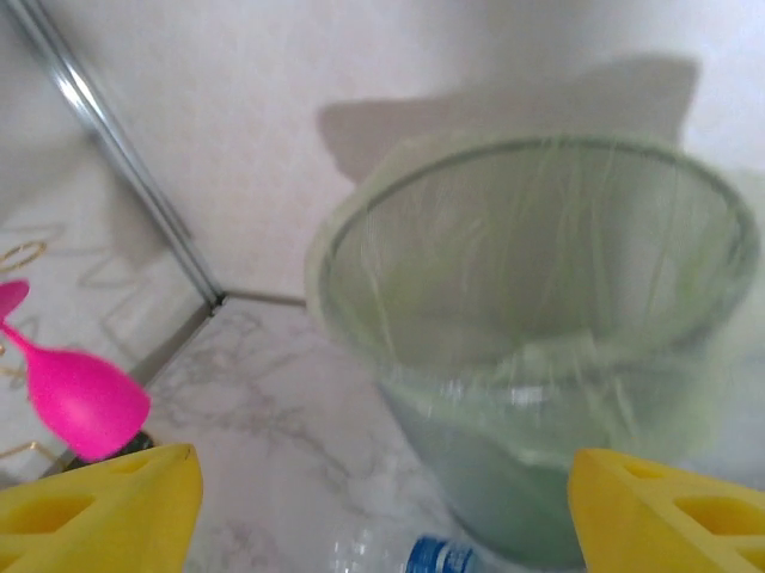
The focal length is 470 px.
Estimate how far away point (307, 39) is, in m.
0.468
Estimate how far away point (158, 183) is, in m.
0.756
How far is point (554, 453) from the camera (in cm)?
22.0
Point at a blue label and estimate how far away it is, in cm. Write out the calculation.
Position in the image: (434, 555)
Opposite edges: (410, 554), (473, 554)
Apparent size = 473 − 410 = 63 px
True size ≈ 5.1 cm
Distance = focal length × true size / apparent size = 470 × 5.1 / 63 = 38.0 cm
